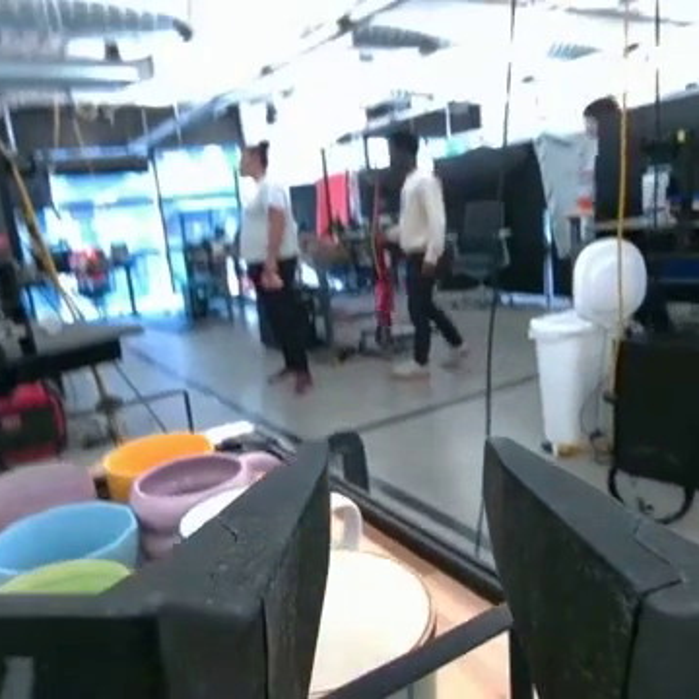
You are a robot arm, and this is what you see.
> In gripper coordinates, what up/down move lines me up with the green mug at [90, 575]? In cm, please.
Down: 17.4 centimetres.
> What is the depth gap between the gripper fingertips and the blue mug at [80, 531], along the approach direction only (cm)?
25.8 centimetres.
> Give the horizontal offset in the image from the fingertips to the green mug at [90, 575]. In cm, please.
Left: 15.2 centimetres.
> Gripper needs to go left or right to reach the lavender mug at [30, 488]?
Left.
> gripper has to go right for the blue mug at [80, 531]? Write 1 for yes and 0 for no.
0
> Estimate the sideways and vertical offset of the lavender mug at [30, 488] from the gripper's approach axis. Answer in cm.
Left: 25.1 centimetres; down: 20.1 centimetres.
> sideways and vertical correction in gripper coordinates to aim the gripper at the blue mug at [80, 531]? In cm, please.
Left: 19.6 centimetres; down: 20.7 centimetres.
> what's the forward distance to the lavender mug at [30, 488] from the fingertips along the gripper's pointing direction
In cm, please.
30.1 centimetres.
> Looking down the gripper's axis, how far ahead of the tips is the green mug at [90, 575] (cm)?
17.6 centimetres.
